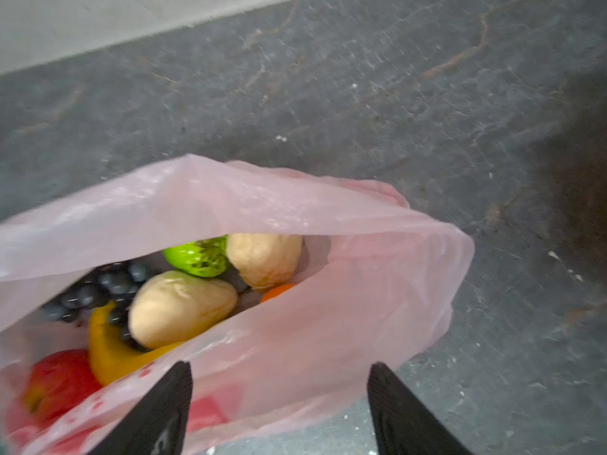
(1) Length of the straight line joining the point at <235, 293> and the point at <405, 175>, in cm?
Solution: They're about 21.5 centimetres apart.
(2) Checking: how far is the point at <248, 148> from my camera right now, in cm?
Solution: I'd say 31.0 centimetres.
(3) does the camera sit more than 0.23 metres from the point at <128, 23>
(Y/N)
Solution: Y
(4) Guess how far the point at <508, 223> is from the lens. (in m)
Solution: Depth: 0.268 metres.
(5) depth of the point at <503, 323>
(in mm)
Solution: I'd estimate 245 millimetres.
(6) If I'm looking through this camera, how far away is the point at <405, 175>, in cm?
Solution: Estimated at 28.7 centimetres.
